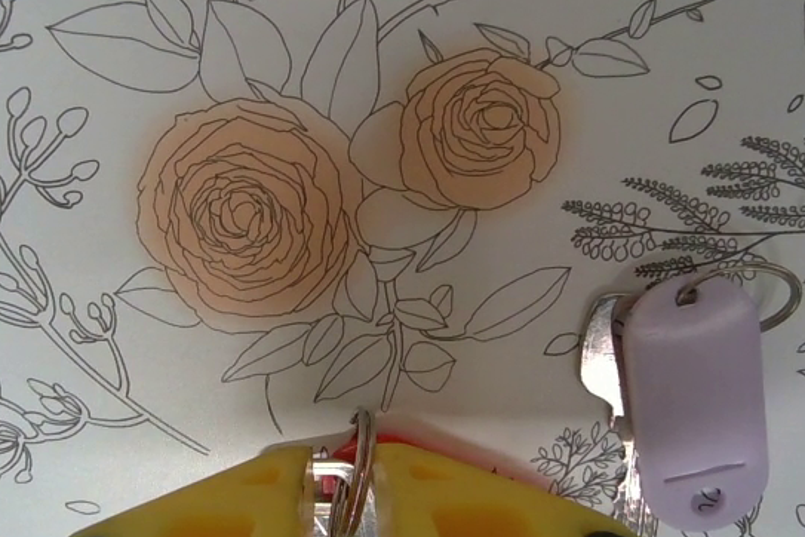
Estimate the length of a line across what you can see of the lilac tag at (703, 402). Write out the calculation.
Real size ≈ 2.3 cm
Opposite edges: (627, 408), (764, 399)
Size in pixels = √((764 − 627)² + (408 − 399)²) = 137 px
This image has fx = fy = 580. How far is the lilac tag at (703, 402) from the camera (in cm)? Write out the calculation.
Distance = focal length × real size / size in pixels = 580 × 2.3 / 137 = 9.7 cm
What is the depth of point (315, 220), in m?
0.100
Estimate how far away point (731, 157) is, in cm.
9.3
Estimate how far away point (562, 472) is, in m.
0.106
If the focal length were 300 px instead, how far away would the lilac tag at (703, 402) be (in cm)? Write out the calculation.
Distance = focal length × real size / size in pixels = 300 × 2.3 / 137 = 5.0 cm
